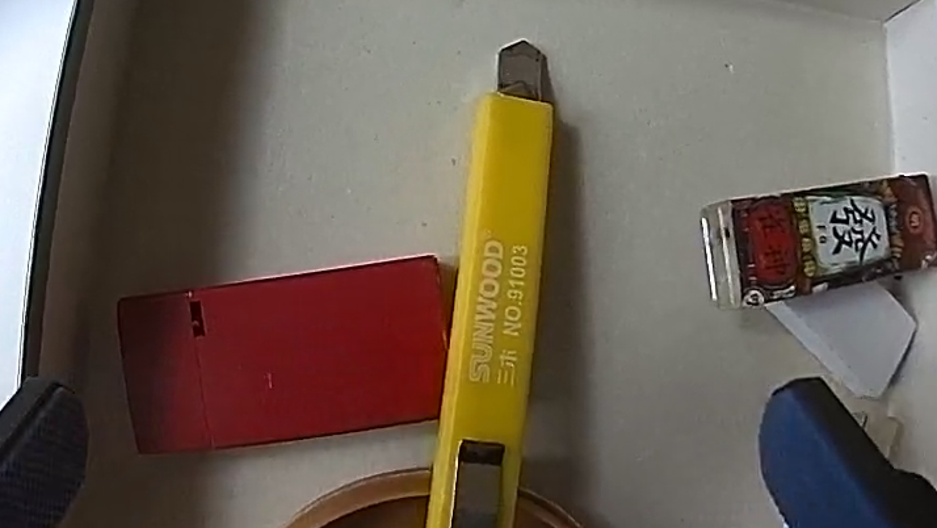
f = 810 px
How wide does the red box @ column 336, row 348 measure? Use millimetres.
I'd put it at 33 millimetres.
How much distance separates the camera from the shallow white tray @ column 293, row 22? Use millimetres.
Around 184 millimetres.
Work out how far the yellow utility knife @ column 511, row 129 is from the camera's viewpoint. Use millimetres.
172 millimetres, roughly.
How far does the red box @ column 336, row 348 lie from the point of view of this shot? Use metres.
0.160 metres from the camera.
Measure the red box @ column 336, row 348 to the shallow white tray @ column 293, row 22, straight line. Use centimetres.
Somewhere around 7.5 centimetres.
